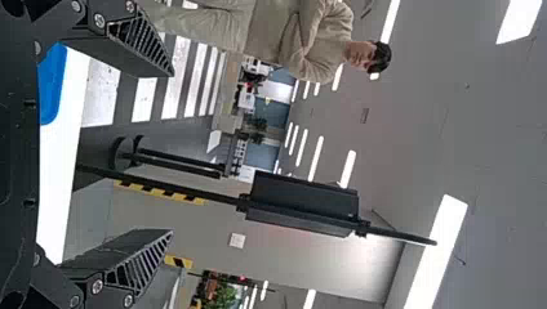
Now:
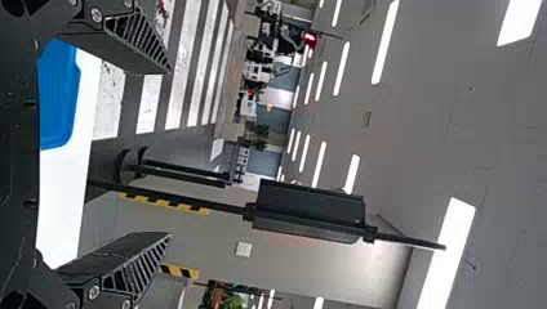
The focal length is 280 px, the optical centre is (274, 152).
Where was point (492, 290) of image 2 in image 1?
[480, 285]
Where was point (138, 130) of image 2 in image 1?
[134, 118]
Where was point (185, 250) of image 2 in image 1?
[178, 240]
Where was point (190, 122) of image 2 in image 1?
[187, 113]
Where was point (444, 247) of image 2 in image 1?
[435, 243]
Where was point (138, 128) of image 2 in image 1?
[134, 116]
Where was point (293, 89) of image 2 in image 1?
[292, 83]
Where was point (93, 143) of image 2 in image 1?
[88, 130]
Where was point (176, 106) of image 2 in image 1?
[173, 95]
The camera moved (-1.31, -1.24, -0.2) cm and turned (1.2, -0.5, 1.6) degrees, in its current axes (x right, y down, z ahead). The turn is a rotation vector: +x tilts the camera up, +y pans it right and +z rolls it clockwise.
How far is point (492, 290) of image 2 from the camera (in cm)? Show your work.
Same point in image 1: (480, 285)
Lens distortion: small
Without the rotation = (480, 285) rotated by (-1.2, 0.5, -1.6) degrees = (490, 287)
Disparity in y = 287 - 290 = -3 px, too small to triangulate
Depth by eye ≈ 166.2 cm
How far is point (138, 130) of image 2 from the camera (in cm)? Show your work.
Same point in image 1: (134, 118)
Lens distortion: small
Without the rotation = (134, 118) rotated by (-1.2, 0.5, -1.6) degrees = (137, 128)
Disparity in y = 128 - 130 = -2 px, too small to triangulate
Depth by eye ≈ 239.4 cm
